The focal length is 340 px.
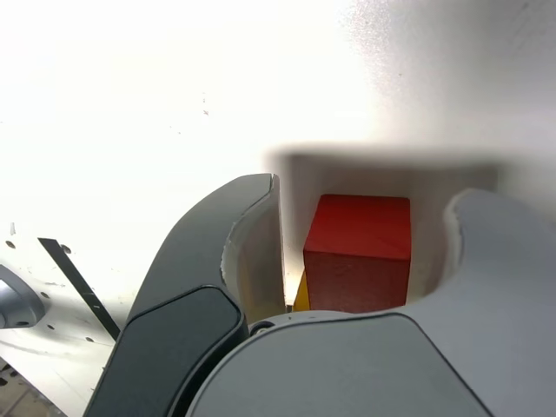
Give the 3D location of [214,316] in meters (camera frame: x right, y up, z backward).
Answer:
(-0.013, -0.022, -0.070)

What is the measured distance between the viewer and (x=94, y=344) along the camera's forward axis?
36.4 centimetres

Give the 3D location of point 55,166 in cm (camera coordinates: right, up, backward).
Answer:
(-13.6, 2.6, -20.8)

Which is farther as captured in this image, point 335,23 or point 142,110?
point 142,110

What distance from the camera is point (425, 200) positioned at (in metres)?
0.149

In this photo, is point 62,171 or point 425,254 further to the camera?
point 62,171

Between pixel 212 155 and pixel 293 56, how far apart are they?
63mm

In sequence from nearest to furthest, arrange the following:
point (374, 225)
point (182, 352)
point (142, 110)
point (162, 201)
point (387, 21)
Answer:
point (182, 352)
point (387, 21)
point (374, 225)
point (142, 110)
point (162, 201)

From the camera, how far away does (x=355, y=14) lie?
115 millimetres

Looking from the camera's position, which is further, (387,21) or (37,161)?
(37,161)

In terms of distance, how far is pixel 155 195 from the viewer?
197mm

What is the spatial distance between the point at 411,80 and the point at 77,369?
503 mm

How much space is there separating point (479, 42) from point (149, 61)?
128 mm

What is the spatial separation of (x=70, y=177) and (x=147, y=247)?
2.52 inches

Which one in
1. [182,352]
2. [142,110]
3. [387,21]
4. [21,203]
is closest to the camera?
[182,352]

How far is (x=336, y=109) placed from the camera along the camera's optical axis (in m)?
0.136

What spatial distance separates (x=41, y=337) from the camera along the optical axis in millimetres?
399

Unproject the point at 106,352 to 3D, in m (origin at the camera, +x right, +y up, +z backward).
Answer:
(-0.185, -0.157, -0.368)

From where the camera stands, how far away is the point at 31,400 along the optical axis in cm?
313.3

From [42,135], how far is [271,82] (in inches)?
5.75

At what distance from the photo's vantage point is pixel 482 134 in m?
0.126

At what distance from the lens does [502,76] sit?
0.372ft

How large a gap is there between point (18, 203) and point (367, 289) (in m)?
0.252
